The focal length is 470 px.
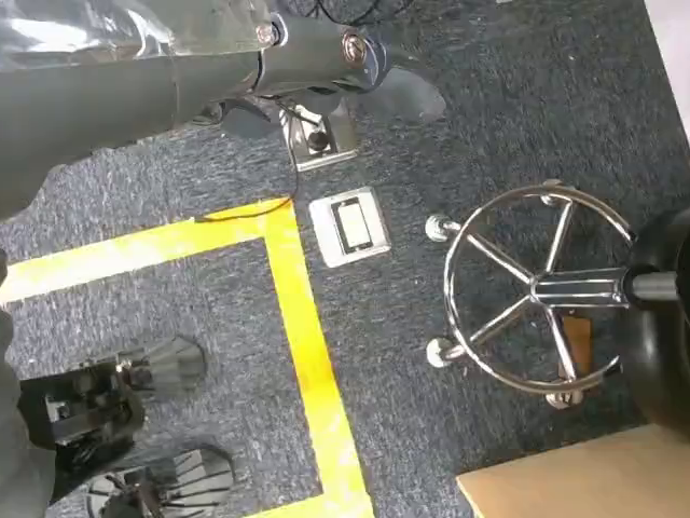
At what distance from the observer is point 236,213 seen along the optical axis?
783mm

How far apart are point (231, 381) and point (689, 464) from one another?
0.677 metres

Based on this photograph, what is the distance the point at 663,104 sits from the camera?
849 mm

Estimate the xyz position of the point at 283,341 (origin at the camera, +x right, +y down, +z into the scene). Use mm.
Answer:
(-102, 136, 768)

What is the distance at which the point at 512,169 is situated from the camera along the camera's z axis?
82.3 centimetres

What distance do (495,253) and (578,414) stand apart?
1.051 ft

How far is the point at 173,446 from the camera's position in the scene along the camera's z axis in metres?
0.738

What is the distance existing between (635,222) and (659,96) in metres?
0.237

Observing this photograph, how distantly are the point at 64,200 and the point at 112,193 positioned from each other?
0.081m

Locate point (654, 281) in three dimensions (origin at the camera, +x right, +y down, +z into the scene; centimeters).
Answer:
(30.9, 2.2, 47.4)

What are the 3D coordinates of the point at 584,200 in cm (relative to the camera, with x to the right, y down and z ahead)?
(36.5, -9.0, 72.2)

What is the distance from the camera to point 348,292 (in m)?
0.785

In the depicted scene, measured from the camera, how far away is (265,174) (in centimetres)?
79.4

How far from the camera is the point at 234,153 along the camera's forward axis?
31.26 inches

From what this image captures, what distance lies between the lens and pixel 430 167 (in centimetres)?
81.4

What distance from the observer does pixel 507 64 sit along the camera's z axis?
839 mm

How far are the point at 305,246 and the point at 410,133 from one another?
0.880ft

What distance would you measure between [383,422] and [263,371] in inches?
8.37
